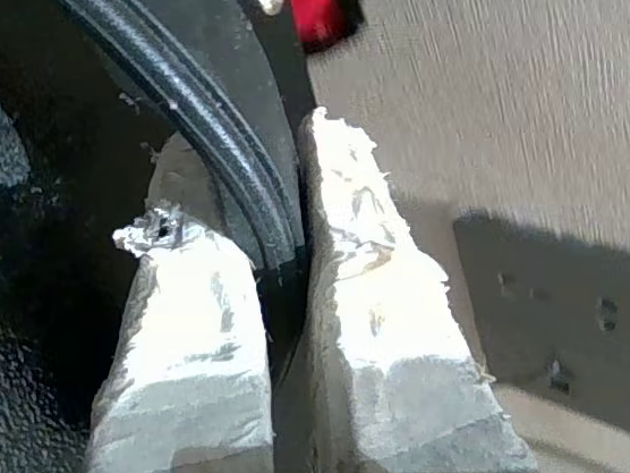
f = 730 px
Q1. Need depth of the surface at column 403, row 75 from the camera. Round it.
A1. approximately 29 cm

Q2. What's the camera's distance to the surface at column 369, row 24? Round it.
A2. approximately 28 cm

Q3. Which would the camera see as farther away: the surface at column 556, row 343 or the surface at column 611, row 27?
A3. the surface at column 556, row 343

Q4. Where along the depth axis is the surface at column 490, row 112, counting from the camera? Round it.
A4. approximately 29 cm

